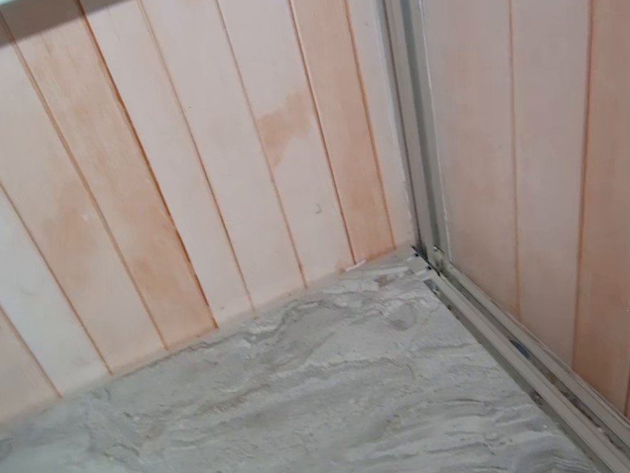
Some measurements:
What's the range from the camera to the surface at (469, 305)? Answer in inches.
19.0 inches
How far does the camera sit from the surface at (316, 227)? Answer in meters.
0.574 meters
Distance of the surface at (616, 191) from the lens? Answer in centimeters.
33.0 centimeters
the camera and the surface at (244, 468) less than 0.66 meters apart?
yes
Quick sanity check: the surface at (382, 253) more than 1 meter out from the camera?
no
